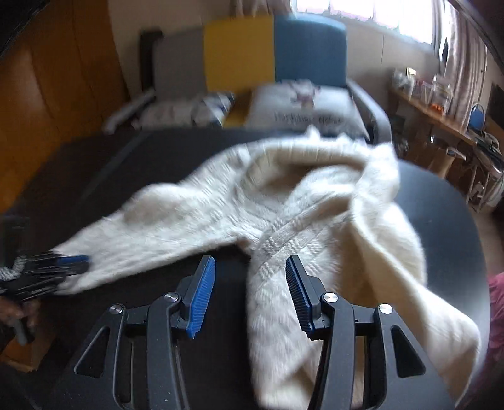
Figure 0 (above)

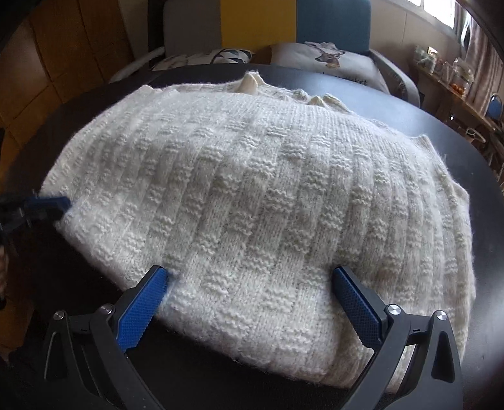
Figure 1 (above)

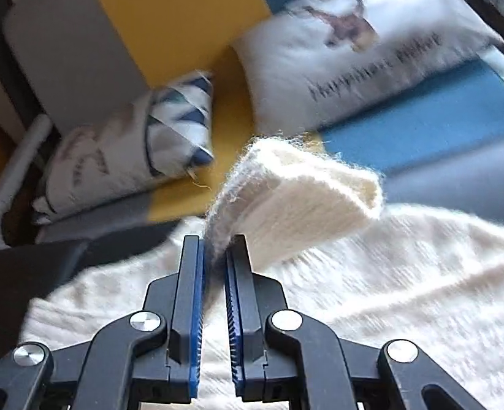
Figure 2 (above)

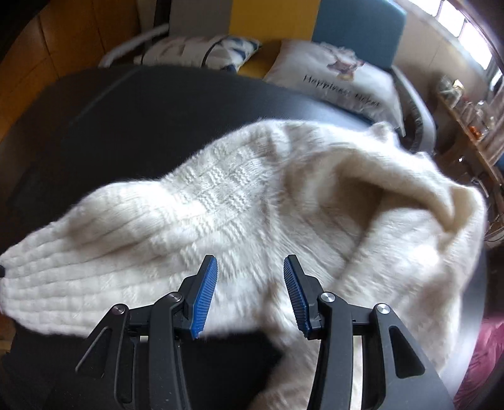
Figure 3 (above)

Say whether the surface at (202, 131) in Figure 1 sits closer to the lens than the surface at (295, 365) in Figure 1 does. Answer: No.
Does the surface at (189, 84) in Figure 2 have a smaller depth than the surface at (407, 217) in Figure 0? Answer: No.
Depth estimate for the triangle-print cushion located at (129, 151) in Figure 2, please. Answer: About 75.7 centimeters.
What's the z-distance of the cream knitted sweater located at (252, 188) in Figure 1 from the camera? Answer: About 11.4 centimeters.
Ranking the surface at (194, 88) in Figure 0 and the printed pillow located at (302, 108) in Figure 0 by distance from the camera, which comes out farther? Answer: The surface at (194, 88) in Figure 0.
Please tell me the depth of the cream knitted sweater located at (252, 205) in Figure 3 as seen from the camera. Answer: About 14.8 centimeters.
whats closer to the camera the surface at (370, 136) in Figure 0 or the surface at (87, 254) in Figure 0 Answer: The surface at (87, 254) in Figure 0.
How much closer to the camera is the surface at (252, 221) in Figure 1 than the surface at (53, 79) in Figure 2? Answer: 82.5 centimeters.
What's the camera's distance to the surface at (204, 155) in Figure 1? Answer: About 12.4 centimeters.
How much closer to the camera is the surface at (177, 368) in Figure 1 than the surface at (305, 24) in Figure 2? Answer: 60.0 centimeters.
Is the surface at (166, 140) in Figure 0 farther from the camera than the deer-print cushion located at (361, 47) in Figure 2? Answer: No.
